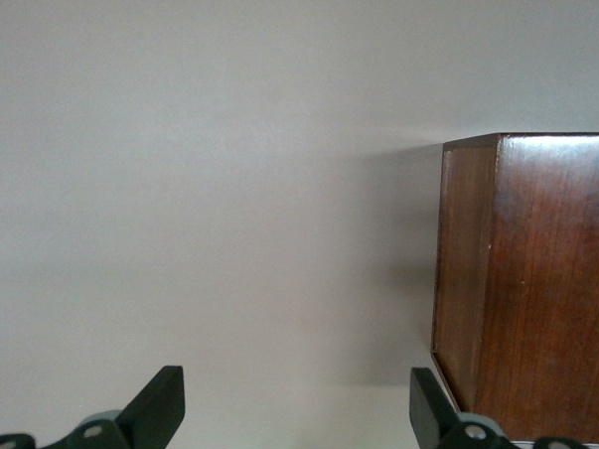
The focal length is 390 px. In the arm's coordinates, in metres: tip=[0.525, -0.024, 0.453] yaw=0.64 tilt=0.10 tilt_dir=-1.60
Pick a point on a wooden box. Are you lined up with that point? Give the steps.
Wooden box: pixel (534, 327)
Where the gripper would land: (331, 234)
Error right in the image ≈ 0.223 m
Error up in the image ≈ -0.072 m
Image right, in the arm's axes = (cos(yaw), sin(yaw)) = (cos(0.64), sin(0.64)) = (0.802, 0.597)
Image up, in the arm's axes = (-sin(yaw), cos(yaw)) = (-0.597, 0.802)
Move = error right × image right + error up × image up = 0.223 × (0.802, 0.597) + (-0.072) × (-0.597, 0.802) = (0.222, 0.075) m
Goal = tip + move = (0.525, -0.024) + (0.222, 0.075) = (0.747, 0.051) m
Length of the move = √(0.222² + 0.075²) = 0.234 m
Lined up (within 0.02 m)? 0.234 ≥ 0.02, so no
